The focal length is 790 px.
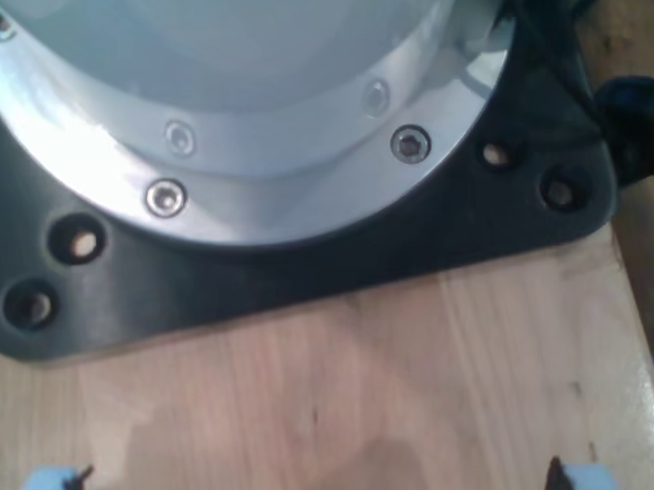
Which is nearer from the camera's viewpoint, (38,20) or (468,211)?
(38,20)

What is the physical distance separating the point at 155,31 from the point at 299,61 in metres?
0.018

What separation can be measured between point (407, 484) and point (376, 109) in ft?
0.297

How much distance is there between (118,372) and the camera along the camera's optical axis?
0.585 ft

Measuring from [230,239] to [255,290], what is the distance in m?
0.015

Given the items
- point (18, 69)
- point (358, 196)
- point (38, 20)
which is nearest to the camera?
point (38, 20)

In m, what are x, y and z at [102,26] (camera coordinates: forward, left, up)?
(0.086, 0.024, 0.023)

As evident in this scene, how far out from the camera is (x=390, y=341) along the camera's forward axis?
180 millimetres

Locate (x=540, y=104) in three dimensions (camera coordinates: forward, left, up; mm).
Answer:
(183, -49, 32)

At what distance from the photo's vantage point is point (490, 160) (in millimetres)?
179

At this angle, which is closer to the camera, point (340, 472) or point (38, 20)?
point (38, 20)

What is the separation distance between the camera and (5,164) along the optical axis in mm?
179

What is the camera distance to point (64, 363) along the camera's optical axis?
0.178 meters

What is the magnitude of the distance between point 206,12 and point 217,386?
11.1cm

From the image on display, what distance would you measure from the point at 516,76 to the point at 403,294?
54mm

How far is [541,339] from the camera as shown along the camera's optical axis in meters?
0.180

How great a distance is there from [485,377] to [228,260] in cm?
6.4

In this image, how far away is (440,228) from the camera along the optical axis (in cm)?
17.6

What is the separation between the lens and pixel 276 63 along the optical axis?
9.6cm

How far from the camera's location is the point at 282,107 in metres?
0.109

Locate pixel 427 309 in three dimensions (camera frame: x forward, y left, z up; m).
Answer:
(0.181, -0.023, -0.015)

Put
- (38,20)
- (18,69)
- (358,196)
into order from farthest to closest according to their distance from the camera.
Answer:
(358,196), (18,69), (38,20)

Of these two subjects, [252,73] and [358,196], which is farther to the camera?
[358,196]
